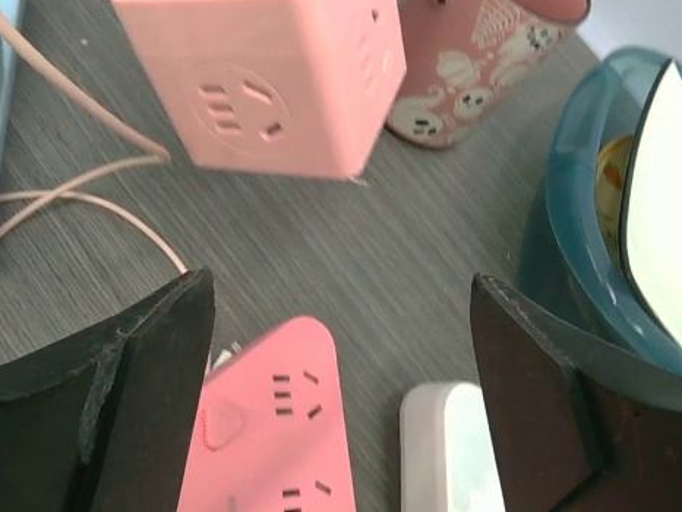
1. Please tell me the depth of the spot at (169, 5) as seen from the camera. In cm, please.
13.6
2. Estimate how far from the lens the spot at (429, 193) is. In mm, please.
352
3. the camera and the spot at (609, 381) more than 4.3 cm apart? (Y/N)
Y
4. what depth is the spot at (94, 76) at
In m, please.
0.289
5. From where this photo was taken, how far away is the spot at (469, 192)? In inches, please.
14.5
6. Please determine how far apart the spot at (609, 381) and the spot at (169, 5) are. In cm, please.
12.5
